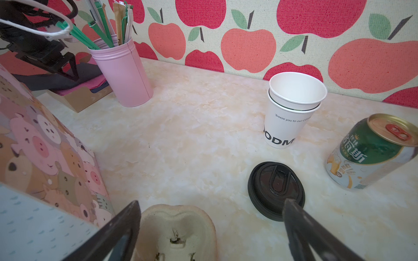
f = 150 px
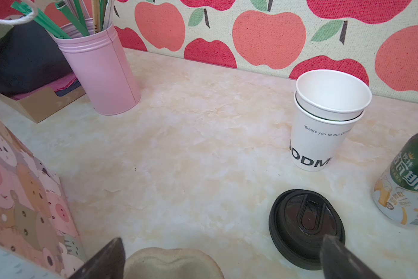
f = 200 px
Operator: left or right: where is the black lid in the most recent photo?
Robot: right
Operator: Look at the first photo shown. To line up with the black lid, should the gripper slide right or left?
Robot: right
